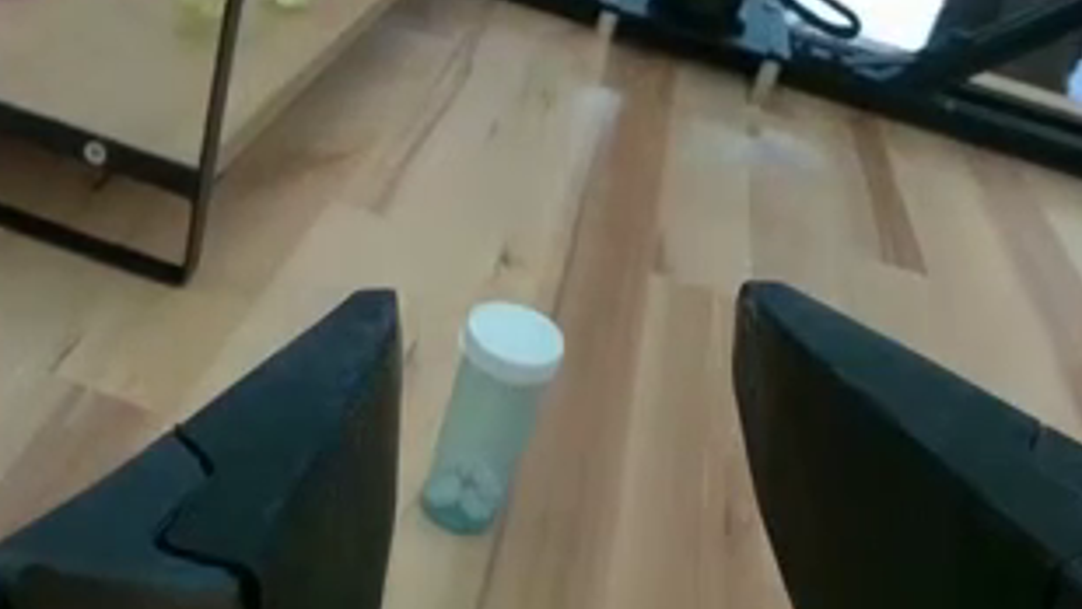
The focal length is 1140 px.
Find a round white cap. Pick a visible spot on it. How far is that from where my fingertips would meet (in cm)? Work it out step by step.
Where the fingertips would meet: at (568, 341), depth ≈ 11.0 cm
Round white cap: at (509, 341), depth ≈ 30.0 cm
Forward = object depth - fingertip depth = 30.0 - 11.0 = 19.0 cm
Right of the fingertips ≈ 0.2 cm
Down from the fingertips ≈ 3.3 cm
Distance = √(forward² + right² + down²) = √(19.0² + 0.2² + 3.3²) = 19.3 cm
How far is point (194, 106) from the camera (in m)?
0.406
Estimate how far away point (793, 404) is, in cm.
9.0
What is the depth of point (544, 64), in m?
0.667
